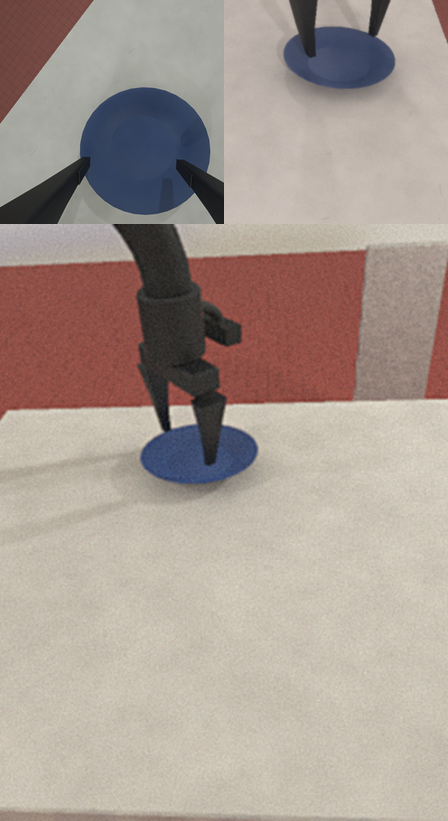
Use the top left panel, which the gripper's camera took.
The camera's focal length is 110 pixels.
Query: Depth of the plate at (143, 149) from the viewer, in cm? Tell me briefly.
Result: Close to 14.5 cm.
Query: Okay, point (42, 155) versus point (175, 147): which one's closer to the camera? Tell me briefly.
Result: That's point (175, 147).
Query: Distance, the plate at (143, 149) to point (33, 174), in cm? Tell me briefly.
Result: Around 16.5 cm.
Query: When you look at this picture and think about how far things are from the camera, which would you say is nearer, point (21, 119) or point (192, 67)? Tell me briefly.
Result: Point (192, 67) is closer to the camera.
